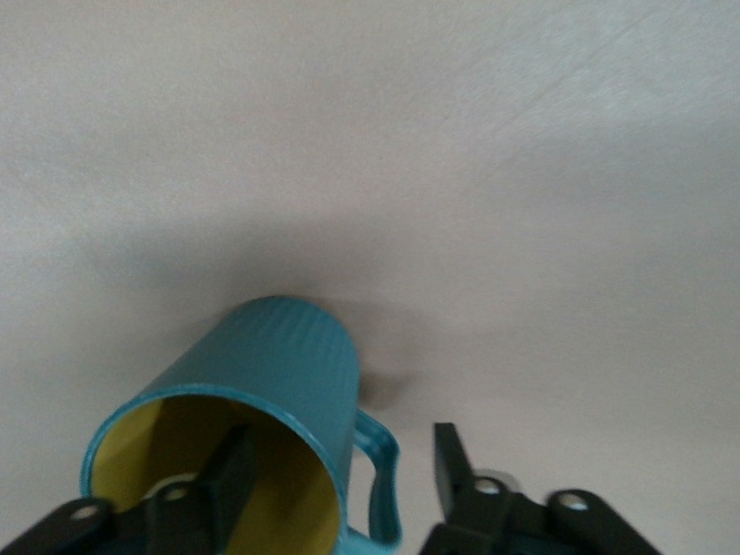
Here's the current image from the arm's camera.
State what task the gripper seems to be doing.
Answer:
Grasping a mug by its side
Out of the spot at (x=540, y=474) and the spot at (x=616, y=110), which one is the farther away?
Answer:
the spot at (x=540, y=474)
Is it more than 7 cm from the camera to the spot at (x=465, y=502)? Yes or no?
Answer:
yes
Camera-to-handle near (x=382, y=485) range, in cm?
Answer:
roughly 19.3 cm
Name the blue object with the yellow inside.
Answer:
A mug
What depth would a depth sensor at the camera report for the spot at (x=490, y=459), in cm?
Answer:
roughly 22.9 cm
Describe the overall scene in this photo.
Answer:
A blue mug with a yellow interior lies on its side on a plain, pale surface. Two black gripper fingers reach in from the bottom edge, one of them overlapping the mug's opening. The rest of the surface is empty apart from soft shadows.
